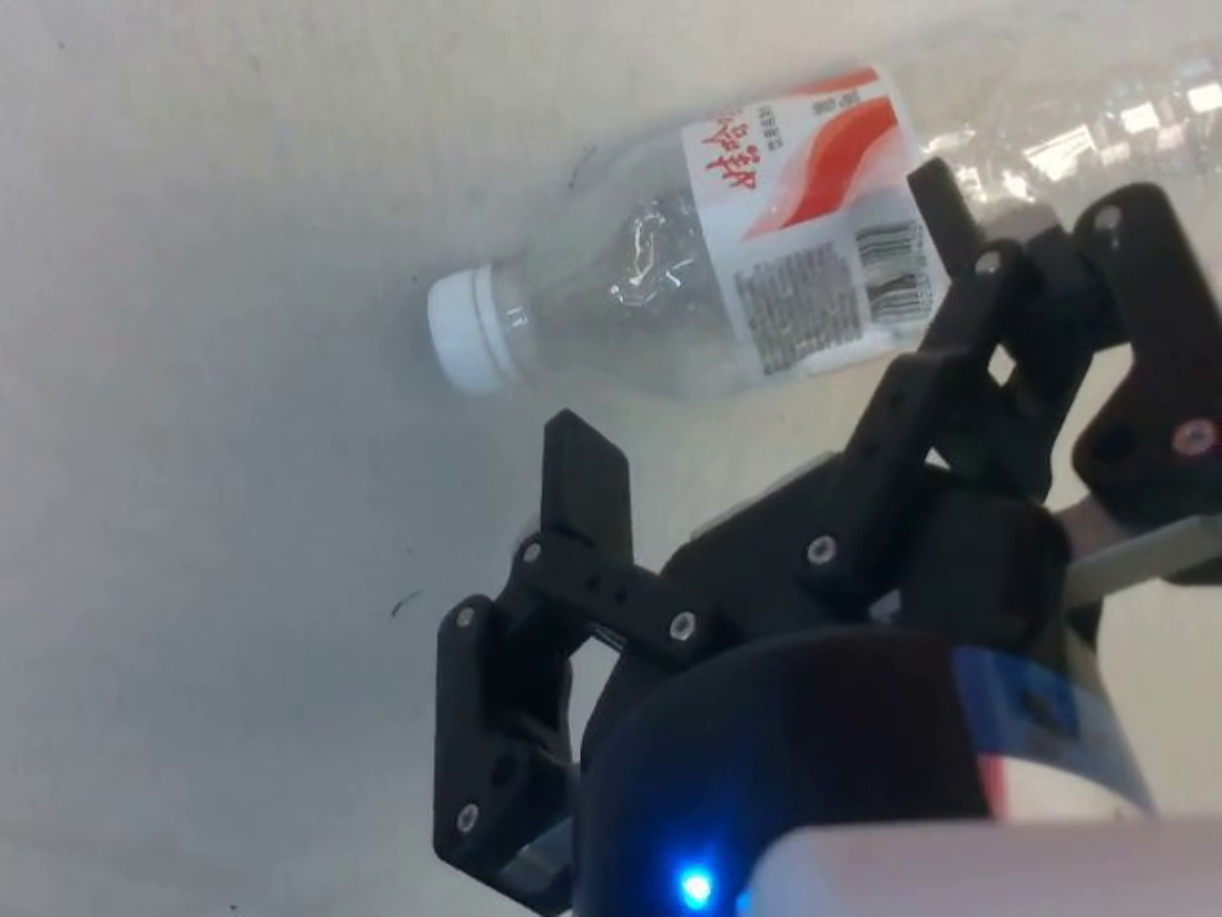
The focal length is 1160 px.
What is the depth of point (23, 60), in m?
0.280
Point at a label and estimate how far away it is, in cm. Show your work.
Position in the image: (821, 249)
Endpoints: (781, 96), (862, 359)
Size in the image = √((862 − 781)² + (359 − 96)²) = 275 px
Real size ≈ 6.3 cm
Depth = focal length × real size / size in the image = 1160 × 6.3 / 275 = 26.6 cm
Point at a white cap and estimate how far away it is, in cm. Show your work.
Position in the image: (464, 319)
Endpoints: (454, 273), (484, 393)
Size in the image = √((484 − 454)² + (393 − 273)²) = 124 px
Real size ≈ 3.1 cm
Depth = focal length × real size / size in the image = 1160 × 3.1 / 124 = 29.0 cm
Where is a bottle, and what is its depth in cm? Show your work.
Position in the image: (749, 249)
Endpoints: (798, 86), (874, 356)
Size in the image = √((874 − 798)² + (356 − 86)²) = 280 px
Real size ≈ 6.5 cm
Depth = focal length × real size / size in the image = 1160 × 6.5 / 280 = 26.9 cm
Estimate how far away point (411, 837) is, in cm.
48.9
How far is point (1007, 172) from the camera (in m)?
0.246
